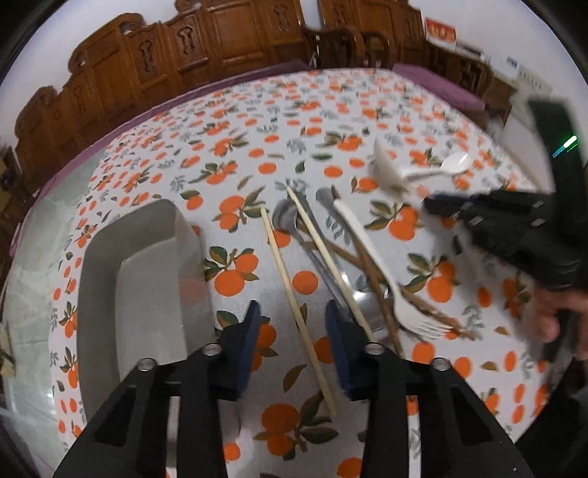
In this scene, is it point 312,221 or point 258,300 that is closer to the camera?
point 258,300

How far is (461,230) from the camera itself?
0.633 feet

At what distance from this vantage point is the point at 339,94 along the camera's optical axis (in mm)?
373

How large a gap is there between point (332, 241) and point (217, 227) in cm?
11.5

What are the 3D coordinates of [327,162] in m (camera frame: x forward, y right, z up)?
(0.257, 0.041, 0.106)

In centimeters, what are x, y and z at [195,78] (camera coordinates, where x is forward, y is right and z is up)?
(81.3, -49.2, 86.1)

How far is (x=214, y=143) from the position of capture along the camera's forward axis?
1.008 ft

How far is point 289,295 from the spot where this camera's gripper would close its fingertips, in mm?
47

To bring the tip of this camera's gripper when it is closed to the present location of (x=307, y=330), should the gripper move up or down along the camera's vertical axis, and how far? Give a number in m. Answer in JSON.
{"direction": "down", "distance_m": 0.025}

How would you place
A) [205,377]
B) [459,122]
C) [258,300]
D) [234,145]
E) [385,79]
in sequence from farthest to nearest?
[385,79]
[459,122]
[234,145]
[258,300]
[205,377]

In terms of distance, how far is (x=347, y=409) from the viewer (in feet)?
0.425

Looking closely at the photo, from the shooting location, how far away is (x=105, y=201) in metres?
0.280

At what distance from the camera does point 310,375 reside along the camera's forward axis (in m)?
0.146

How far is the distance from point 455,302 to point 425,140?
254mm

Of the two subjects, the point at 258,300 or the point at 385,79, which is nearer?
the point at 258,300

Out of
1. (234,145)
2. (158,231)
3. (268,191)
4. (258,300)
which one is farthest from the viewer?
(234,145)

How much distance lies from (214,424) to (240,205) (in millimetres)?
212

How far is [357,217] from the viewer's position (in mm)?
211

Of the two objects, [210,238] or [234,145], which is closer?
[210,238]

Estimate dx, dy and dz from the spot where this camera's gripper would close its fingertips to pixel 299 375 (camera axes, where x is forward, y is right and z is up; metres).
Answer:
(0.016, 0.005, -0.056)

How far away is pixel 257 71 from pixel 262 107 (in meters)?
0.793

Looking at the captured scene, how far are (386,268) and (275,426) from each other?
147mm

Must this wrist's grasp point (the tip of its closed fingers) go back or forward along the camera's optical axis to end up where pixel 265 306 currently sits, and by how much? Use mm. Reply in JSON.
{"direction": "forward", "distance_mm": 46}

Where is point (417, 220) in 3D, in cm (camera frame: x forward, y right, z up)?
(20.4, 12.6, 3.0)

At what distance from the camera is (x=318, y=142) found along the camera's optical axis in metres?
0.280

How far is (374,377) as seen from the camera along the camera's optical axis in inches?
2.64

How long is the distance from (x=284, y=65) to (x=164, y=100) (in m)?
0.635
